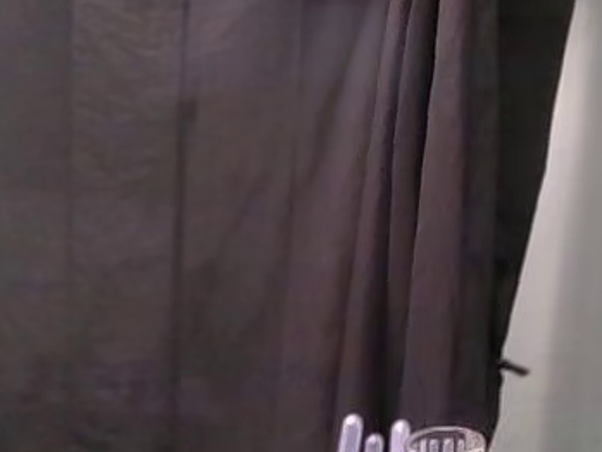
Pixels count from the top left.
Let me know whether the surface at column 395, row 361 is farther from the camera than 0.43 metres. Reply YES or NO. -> YES
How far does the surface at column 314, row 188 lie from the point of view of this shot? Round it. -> 1.18 metres
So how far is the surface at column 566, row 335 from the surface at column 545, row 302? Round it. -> 0.11 metres
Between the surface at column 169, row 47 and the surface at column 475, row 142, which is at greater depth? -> the surface at column 169, row 47
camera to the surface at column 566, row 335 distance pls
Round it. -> 1.18 metres
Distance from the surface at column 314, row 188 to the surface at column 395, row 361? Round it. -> 0.37 metres
